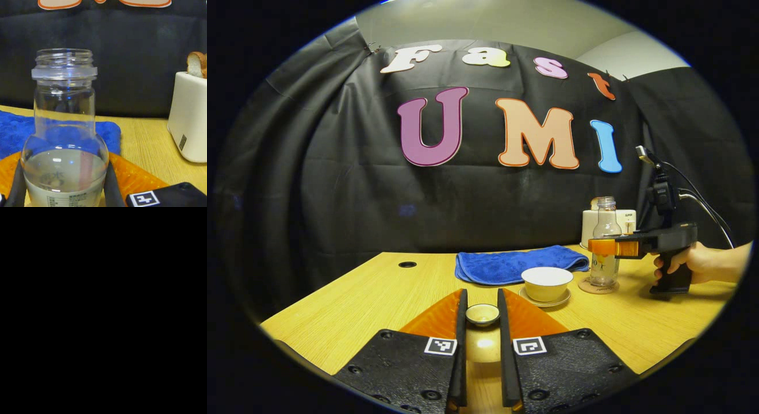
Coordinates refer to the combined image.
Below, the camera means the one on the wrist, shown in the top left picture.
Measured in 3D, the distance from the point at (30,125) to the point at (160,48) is 41 centimeters.
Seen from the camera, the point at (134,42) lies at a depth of 43 centimeters.
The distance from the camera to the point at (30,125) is 36 centimeters.
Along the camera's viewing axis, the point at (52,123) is 9 centimeters out.
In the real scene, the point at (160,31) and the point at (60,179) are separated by 45 centimeters, point to point.
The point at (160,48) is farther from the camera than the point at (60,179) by 34 centimeters.
